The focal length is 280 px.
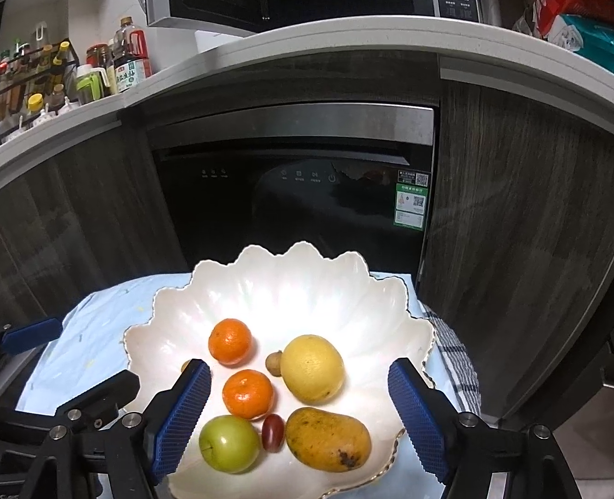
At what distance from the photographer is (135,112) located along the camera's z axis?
1.702 feet

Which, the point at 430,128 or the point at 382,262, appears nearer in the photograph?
the point at 430,128

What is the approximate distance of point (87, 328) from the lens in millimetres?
323

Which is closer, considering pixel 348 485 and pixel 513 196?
pixel 348 485

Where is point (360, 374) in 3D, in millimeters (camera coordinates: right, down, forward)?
(51, 117, 247)

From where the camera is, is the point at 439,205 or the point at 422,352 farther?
the point at 439,205

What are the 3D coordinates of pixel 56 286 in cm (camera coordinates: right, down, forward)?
(-54.2, 5.8, 43.3)

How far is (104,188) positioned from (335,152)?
20.13 inches

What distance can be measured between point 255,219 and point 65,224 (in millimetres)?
421

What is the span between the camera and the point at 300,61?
33.2 centimetres

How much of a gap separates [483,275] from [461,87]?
267 millimetres

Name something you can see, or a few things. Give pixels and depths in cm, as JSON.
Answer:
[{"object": "green apple", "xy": [229, 443], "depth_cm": 15.7}, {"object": "checked towel", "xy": [456, 360], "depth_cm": 25.3}, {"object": "lemon", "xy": [312, 369], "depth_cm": 20.5}, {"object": "red cherry tomato", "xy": [273, 433], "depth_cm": 18.7}, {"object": "white scalloped bowl", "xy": [286, 281], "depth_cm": 32.7}, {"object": "mango", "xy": [328, 439], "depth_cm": 16.0}]

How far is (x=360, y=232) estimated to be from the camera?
0.441 m

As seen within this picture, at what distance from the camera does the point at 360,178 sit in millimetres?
393

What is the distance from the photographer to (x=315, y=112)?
365mm

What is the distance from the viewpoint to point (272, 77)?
1.187 ft

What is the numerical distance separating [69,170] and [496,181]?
74.7 cm

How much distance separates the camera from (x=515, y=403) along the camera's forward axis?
1.453ft
